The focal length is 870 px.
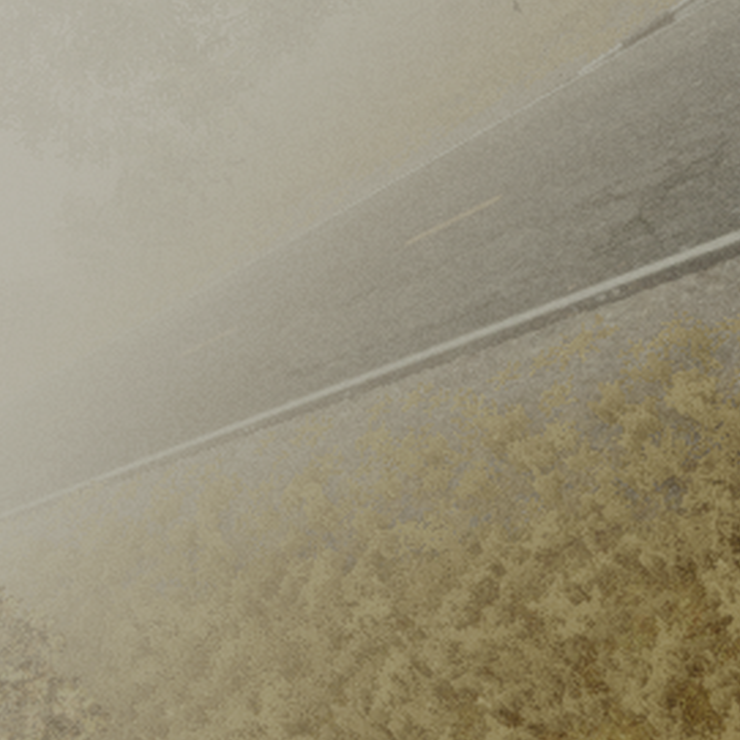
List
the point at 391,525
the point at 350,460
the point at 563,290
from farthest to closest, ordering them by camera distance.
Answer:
the point at 350,460 → the point at 563,290 → the point at 391,525

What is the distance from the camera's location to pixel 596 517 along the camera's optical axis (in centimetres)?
922

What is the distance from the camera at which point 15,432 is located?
27.6m

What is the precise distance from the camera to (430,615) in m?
9.57

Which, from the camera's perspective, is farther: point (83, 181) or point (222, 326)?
point (83, 181)

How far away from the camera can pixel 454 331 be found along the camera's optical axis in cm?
1365

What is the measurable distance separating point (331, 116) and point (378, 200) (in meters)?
9.47

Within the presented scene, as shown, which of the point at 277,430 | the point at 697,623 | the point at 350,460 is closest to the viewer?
the point at 697,623

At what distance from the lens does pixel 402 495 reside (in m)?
11.8

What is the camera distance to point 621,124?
14.6m

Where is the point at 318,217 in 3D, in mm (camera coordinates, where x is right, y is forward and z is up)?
(-1441, 23124, 3980)

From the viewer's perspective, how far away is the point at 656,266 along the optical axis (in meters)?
11.4

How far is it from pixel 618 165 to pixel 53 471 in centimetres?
1582

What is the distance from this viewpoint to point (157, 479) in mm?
17794

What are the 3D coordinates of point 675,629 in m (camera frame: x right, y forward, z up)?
(2.50, 7.27, -2.16)

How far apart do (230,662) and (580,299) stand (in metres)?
6.79

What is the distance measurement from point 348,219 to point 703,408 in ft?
42.9

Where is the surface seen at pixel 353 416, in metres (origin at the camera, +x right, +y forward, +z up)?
(-0.31, 14.24, -0.78)

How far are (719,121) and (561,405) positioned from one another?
499 centimetres

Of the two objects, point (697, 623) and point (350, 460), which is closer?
point (697, 623)

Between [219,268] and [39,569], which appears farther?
[219,268]

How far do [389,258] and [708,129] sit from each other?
6.36 metres

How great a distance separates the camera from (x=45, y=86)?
96.9 feet
